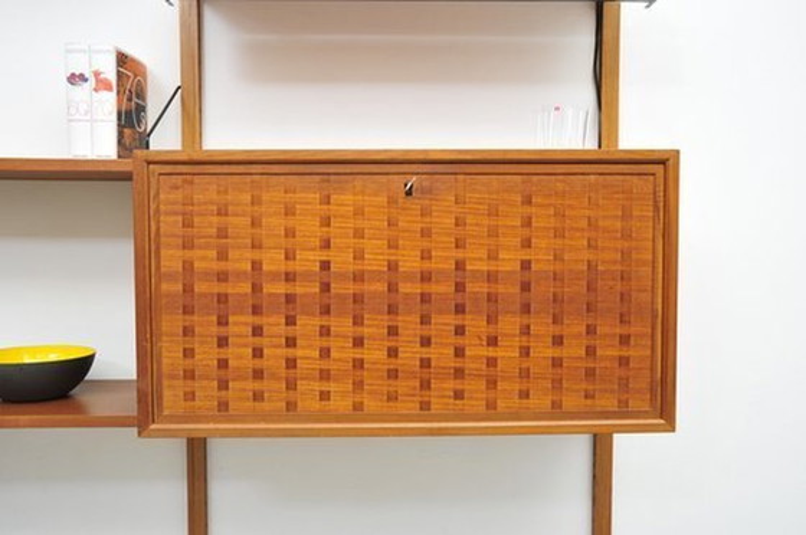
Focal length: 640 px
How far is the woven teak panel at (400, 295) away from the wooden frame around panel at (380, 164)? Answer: 19.9 centimeters
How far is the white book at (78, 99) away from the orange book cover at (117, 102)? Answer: 5.9 centimeters
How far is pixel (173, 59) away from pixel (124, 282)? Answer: 43.3 centimeters
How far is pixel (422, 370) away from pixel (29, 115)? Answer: 88.8 centimeters
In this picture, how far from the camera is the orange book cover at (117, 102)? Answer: 105.9 centimeters
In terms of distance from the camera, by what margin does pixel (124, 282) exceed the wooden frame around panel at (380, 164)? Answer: 25.9 centimeters
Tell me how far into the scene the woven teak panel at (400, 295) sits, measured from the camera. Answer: 96.3 centimeters
